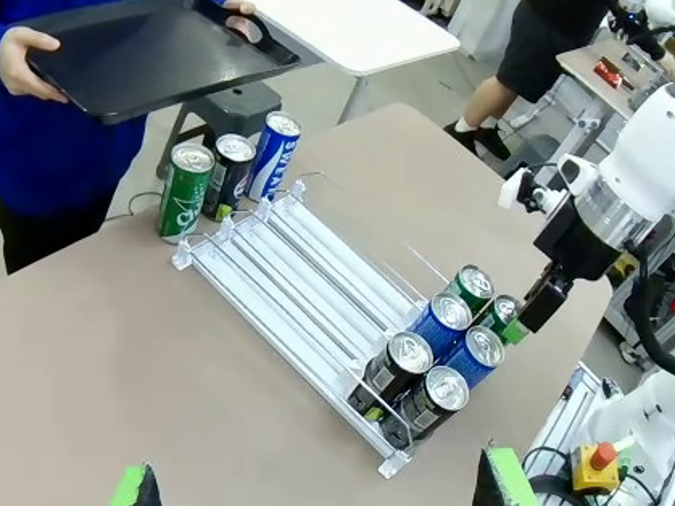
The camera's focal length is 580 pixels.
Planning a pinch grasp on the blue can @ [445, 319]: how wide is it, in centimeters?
6.2 centimeters
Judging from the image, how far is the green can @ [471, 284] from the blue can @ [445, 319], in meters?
0.076 meters
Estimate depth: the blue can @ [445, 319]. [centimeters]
62.2 centimeters
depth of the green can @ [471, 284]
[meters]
0.666 meters
